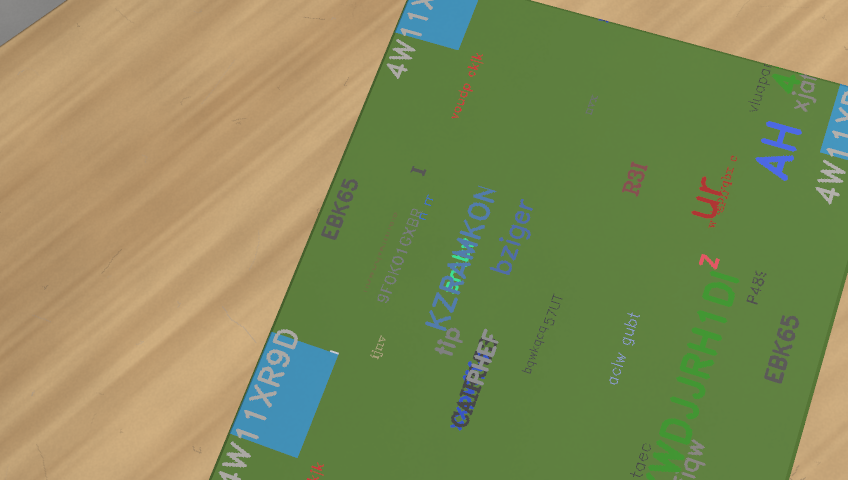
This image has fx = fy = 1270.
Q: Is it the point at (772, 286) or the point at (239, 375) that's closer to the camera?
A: The point at (772, 286).
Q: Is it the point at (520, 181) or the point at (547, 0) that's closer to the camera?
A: The point at (520, 181).
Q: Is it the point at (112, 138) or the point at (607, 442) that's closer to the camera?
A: The point at (607, 442).
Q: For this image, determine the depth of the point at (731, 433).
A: 25.1cm.
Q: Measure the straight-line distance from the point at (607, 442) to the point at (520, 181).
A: 5.9cm.
